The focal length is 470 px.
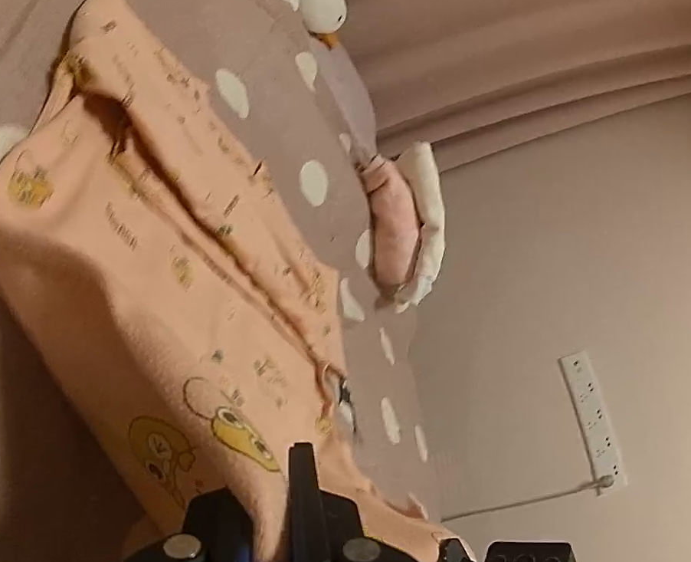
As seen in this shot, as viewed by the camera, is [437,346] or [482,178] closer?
[437,346]

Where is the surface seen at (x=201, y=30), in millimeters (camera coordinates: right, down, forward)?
(-153, -294, 469)

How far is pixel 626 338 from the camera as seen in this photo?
4.013 ft

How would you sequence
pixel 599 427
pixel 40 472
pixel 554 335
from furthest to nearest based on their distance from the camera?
pixel 554 335, pixel 599 427, pixel 40 472

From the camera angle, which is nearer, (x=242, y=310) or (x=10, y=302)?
(x=10, y=302)

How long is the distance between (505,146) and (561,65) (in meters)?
0.408

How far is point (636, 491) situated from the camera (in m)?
0.982

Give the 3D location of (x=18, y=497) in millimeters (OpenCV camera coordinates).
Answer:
(-109, 71, 117)

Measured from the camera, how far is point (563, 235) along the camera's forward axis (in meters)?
1.492

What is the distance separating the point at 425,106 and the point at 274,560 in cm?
169.0

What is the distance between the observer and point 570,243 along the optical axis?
1.466 meters

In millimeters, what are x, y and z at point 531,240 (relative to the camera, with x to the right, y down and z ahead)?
(638, -150, 1527)

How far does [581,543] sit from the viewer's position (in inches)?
38.25

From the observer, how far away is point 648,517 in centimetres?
93.1

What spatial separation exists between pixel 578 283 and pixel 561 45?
0.847 m

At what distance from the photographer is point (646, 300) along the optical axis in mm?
1256

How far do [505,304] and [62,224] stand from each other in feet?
4.612

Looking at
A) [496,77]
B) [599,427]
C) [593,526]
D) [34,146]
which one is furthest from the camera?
[496,77]

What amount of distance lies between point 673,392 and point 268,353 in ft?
4.136

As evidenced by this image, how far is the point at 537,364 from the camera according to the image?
1292mm

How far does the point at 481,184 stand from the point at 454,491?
3.649 feet

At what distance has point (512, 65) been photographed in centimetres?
148.2

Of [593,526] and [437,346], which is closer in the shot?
[593,526]
